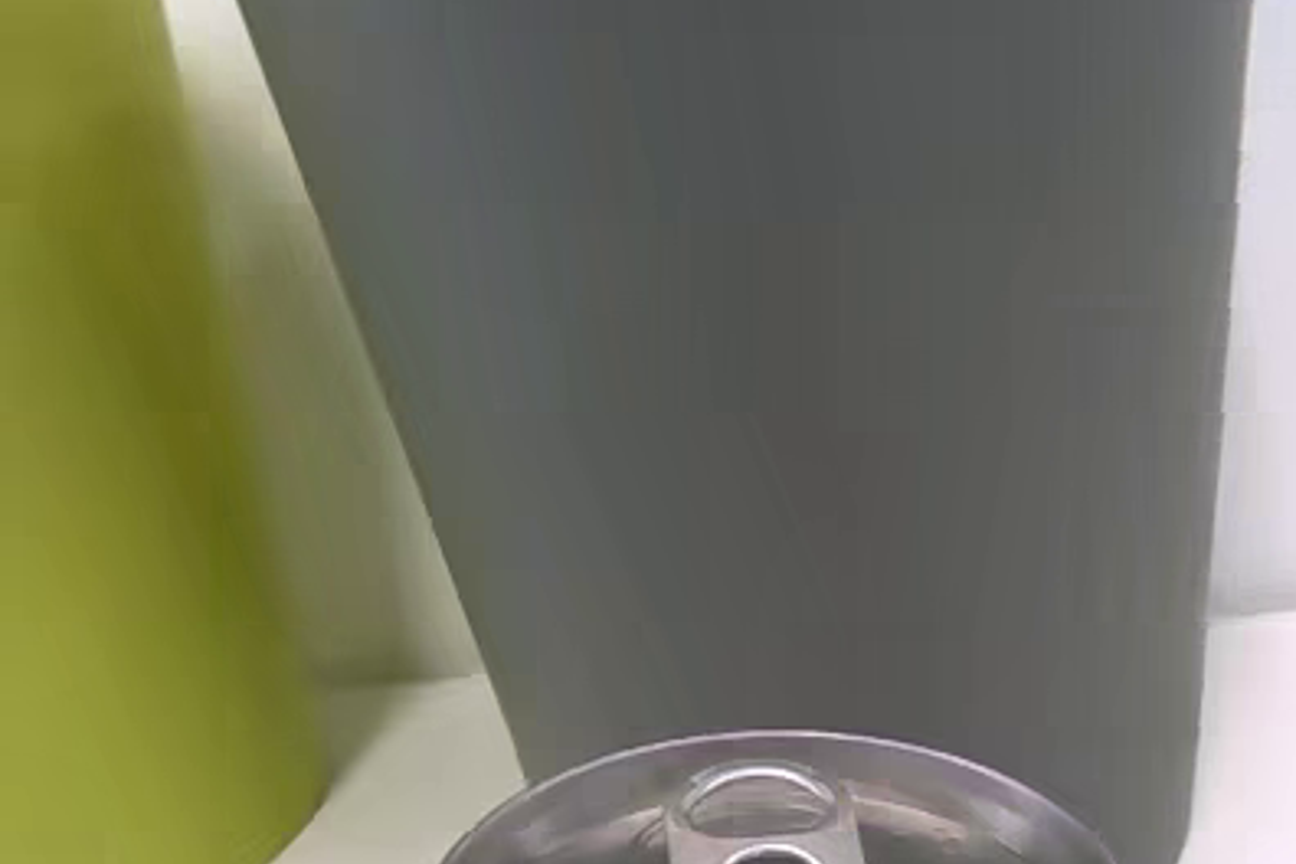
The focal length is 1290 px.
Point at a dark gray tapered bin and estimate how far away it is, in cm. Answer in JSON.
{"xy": [803, 158], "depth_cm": 18.8}
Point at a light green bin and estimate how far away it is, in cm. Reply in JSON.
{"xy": [155, 711], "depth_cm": 32.1}
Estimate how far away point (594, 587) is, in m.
0.232
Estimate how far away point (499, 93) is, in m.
0.187
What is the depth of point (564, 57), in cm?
18.2
